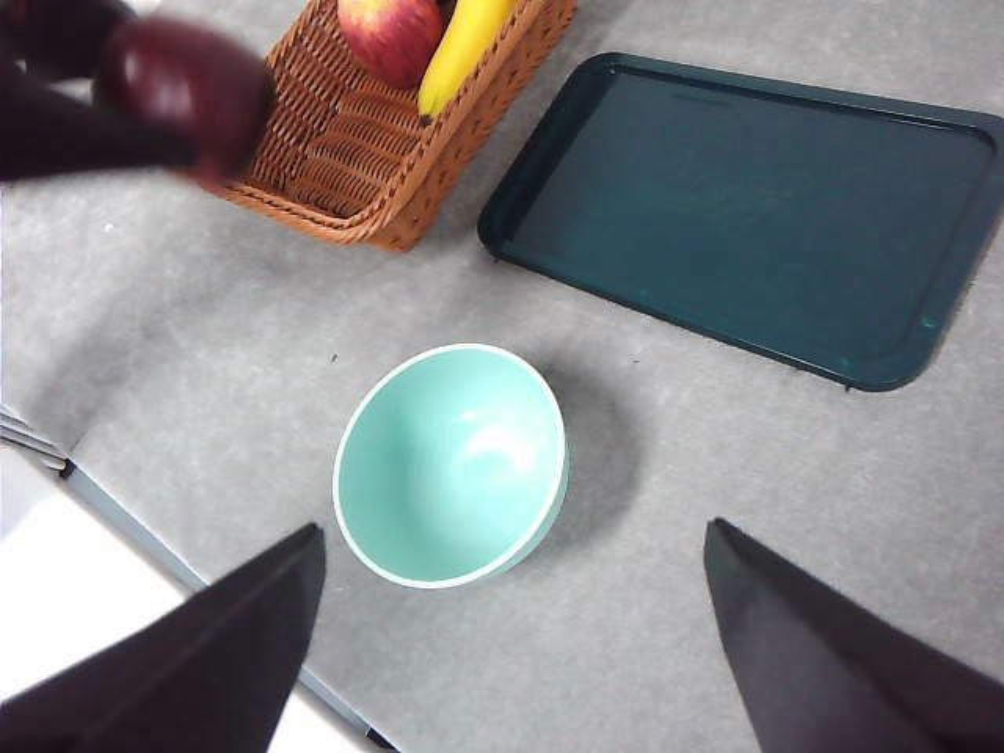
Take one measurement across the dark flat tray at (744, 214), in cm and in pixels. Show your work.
Actual size: about 27.3 cm
Edges: (544, 112), (975, 272)
Size in pixels = sqrt((975 - 544)^2 + (272 - 112)^2) = 460 px
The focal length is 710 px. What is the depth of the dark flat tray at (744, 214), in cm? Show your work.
Distance from the camera = focal length * actual size / size in pixels = 710 * 27.3 / 460 = 42.1 cm
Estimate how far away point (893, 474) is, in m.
0.313
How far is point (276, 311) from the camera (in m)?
0.496
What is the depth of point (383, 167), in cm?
50.7
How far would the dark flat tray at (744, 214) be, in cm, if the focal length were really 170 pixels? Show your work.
Distance from the camera = focal length * actual size / size in pixels = 170 * 27.3 / 460 = 10.1 cm
